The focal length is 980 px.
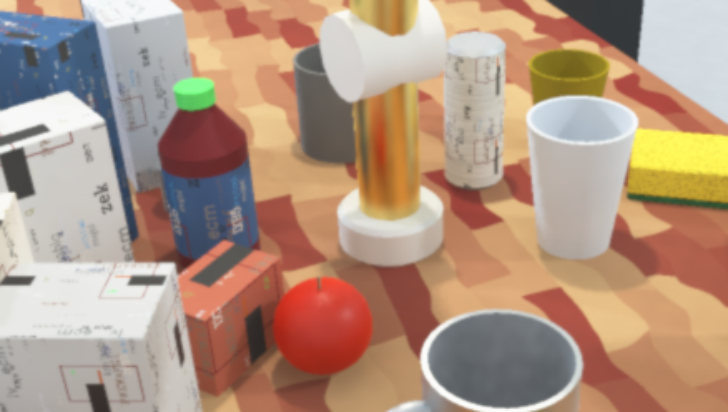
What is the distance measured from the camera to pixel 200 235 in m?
0.77

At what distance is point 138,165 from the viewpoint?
35.31 inches

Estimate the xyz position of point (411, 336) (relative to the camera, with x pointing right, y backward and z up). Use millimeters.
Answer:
(34, -708, -95)

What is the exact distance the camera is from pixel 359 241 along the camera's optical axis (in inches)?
30.62

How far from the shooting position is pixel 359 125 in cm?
74.8

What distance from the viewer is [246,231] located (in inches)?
30.84

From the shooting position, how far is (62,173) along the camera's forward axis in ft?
2.20

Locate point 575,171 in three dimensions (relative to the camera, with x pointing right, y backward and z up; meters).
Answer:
(0.159, -0.729, 0.026)

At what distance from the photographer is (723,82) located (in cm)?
254.6

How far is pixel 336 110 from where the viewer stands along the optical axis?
912mm

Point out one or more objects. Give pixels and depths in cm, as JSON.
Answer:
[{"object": "cup", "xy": [577, 171], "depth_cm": 72.8}, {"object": "can", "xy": [474, 110], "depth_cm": 83.8}]

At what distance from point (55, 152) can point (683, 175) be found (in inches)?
20.00
